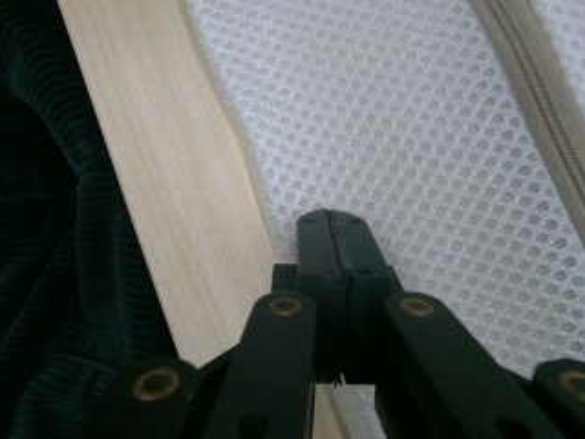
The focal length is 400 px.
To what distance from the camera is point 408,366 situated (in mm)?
57

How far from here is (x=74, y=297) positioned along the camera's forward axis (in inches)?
6.17

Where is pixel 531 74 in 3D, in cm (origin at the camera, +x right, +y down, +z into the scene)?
(6.7, -4.1, 11.0)

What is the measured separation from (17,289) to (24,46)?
8.9cm

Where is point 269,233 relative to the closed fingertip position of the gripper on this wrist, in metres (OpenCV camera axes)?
(-0.016, -0.002, 0.005)

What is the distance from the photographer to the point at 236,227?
119 mm

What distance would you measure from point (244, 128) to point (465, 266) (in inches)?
2.95

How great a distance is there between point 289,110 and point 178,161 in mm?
38

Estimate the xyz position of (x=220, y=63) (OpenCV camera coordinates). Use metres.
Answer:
(-0.022, -0.048, 0.122)

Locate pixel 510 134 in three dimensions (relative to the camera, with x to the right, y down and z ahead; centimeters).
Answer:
(6.1, -2.4, 11.0)

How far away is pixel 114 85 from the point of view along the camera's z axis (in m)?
0.126

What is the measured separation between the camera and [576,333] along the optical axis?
0.343 ft

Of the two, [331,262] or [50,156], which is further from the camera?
[50,156]

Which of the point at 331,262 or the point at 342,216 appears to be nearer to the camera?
the point at 331,262

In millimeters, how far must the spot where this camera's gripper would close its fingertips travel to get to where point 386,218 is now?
19

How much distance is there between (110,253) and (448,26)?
13.0 cm

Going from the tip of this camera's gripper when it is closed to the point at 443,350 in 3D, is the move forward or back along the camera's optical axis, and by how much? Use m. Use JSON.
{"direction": "back", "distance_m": 0.057}

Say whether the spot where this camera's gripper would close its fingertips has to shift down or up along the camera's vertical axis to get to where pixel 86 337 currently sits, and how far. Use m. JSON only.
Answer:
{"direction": "down", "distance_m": 0.039}

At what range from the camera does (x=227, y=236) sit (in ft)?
0.392

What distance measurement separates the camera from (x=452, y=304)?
10.8 cm

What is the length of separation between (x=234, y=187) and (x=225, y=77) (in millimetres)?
34

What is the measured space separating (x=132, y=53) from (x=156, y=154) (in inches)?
1.32

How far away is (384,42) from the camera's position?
116mm

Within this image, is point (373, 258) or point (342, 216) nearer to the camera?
point (373, 258)

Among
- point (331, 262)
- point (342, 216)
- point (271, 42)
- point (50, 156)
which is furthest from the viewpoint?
point (50, 156)

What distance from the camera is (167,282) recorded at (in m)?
0.121

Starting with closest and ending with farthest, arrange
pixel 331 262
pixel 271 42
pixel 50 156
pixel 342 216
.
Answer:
1. pixel 331 262
2. pixel 342 216
3. pixel 271 42
4. pixel 50 156
